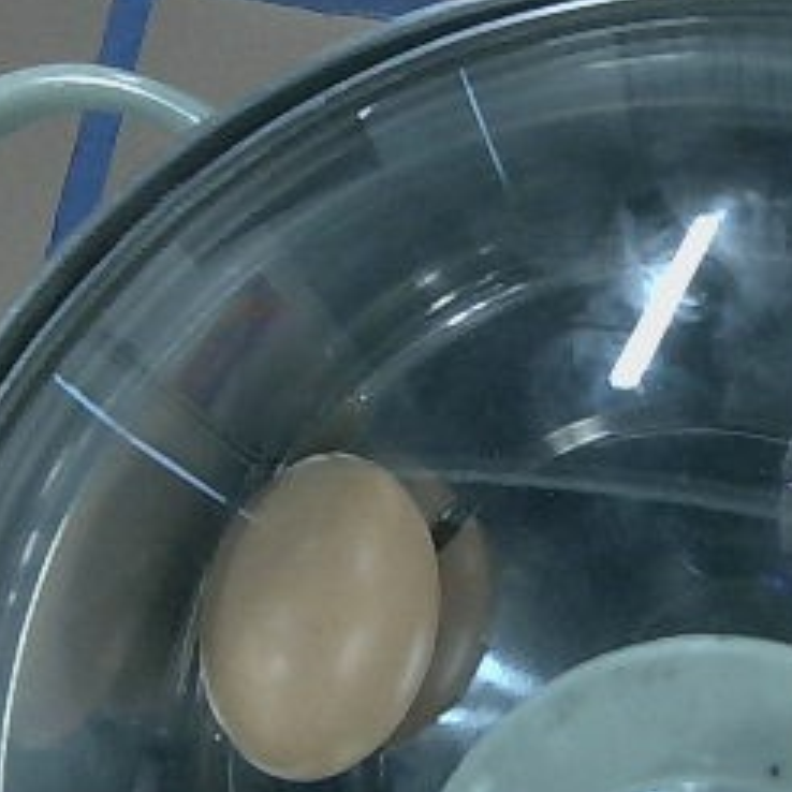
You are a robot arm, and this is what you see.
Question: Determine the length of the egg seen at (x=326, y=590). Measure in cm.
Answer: about 5.8cm

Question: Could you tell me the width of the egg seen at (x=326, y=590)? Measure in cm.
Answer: about 4.1cm

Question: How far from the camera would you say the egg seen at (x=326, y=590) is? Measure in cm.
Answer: about 26.4cm

